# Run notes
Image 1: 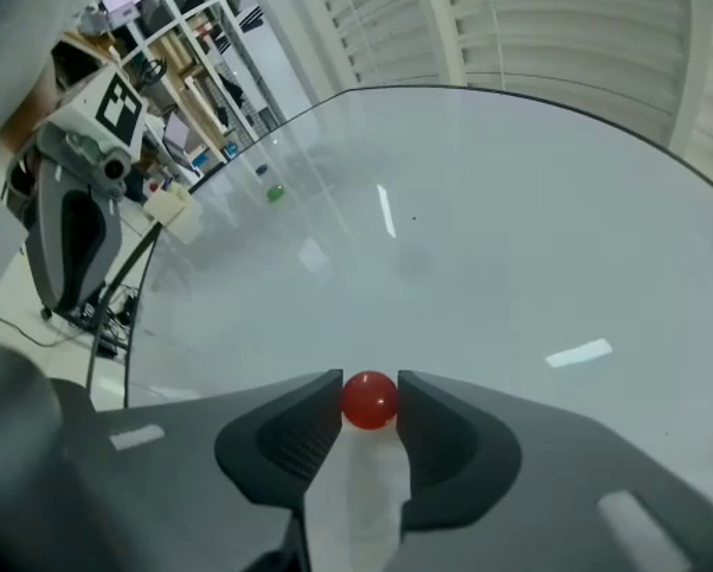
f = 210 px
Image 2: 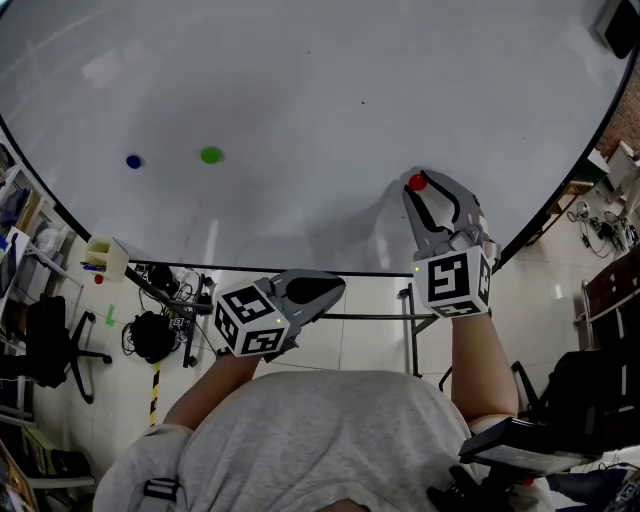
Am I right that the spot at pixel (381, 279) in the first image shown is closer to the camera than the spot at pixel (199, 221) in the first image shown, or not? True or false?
True

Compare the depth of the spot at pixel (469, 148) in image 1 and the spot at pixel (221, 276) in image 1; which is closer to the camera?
The spot at pixel (469, 148) in image 1

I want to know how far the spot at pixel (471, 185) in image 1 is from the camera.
About 17 cm

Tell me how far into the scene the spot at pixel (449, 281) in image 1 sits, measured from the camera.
About 14 cm

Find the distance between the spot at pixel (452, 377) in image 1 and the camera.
About 11 cm

